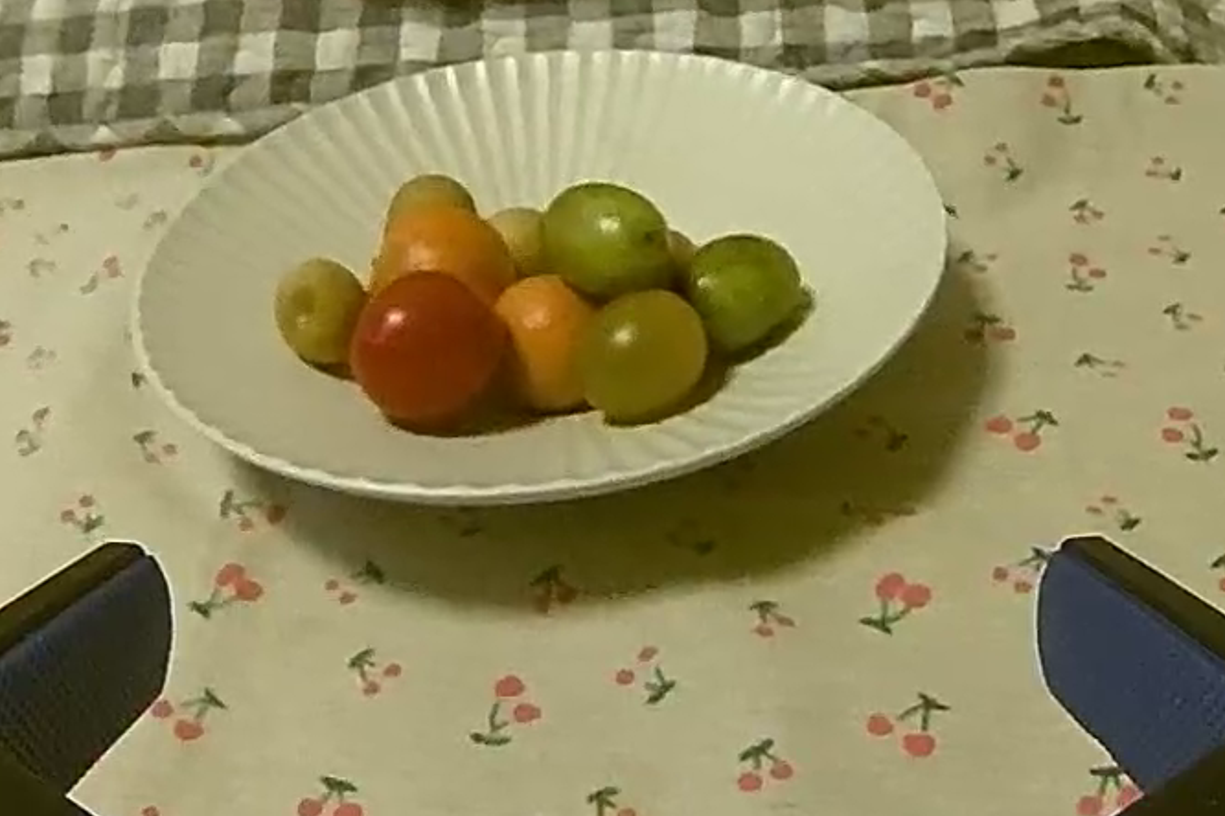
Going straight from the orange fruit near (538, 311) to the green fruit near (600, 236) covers 2.5 centimetres.
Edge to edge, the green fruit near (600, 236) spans 3.0 centimetres.
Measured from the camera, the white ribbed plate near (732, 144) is 41.2 centimetres away.
